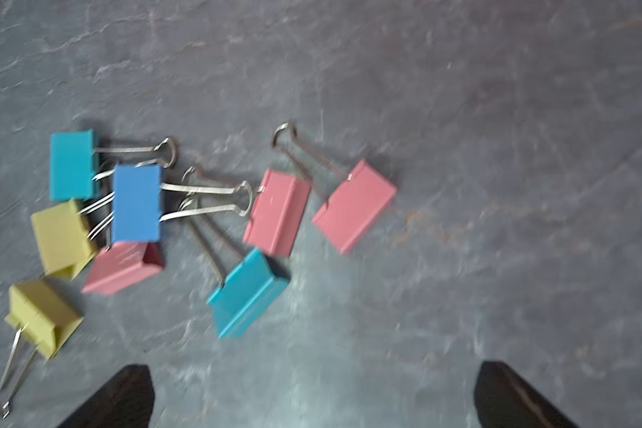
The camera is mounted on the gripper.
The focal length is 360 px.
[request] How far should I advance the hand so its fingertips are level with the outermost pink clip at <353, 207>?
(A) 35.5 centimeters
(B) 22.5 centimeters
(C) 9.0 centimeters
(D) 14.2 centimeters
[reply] D
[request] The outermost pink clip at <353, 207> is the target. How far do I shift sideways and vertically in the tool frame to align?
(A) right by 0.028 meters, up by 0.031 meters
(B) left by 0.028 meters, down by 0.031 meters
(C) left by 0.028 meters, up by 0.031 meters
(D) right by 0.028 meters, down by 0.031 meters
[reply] D
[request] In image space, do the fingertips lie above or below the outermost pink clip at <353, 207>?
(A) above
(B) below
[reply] B
